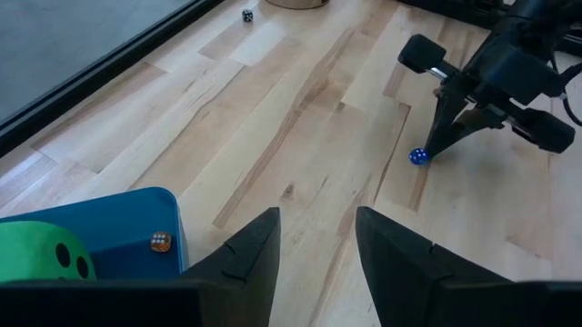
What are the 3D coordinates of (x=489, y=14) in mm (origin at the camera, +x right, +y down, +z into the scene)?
(348, -268, 516)

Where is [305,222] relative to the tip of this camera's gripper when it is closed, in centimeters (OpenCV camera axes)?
(0.1, 3.6, 17.7)

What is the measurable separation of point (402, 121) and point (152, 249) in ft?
1.041

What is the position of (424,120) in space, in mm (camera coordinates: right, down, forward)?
(170, -59, 381)

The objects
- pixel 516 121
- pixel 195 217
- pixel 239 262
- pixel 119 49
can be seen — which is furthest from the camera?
pixel 119 49

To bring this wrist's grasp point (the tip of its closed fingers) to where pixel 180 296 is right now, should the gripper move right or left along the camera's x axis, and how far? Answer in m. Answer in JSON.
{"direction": "left", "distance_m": 0.024}

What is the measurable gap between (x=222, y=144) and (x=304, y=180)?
0.332ft

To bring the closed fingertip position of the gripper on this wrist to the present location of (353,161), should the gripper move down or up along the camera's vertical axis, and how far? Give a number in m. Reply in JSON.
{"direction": "up", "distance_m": 0.024}

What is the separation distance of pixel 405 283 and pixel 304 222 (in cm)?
21.8

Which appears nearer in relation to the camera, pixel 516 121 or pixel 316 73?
pixel 516 121

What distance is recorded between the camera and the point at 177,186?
0.978 ft

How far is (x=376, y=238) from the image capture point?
0.086 metres

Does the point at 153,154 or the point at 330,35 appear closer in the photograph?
the point at 153,154

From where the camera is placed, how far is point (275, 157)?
32.8 centimetres

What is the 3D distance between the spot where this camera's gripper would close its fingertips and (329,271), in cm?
17.1

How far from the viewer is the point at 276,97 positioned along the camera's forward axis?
0.383 metres

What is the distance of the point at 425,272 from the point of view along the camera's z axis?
2.44 inches

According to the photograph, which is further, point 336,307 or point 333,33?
point 333,33

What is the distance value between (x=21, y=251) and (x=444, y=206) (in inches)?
13.72

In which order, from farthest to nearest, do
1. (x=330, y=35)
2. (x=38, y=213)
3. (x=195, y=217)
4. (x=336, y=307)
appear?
(x=330, y=35), (x=195, y=217), (x=336, y=307), (x=38, y=213)

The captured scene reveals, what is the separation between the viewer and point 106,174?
299 mm

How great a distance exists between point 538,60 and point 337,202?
207mm

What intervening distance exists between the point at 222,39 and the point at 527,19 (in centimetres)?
37.4

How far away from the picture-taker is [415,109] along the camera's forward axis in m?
0.391

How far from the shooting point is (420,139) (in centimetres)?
36.1

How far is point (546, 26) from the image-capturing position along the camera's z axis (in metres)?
0.265

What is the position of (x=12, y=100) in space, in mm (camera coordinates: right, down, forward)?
(-370, -87, 384)
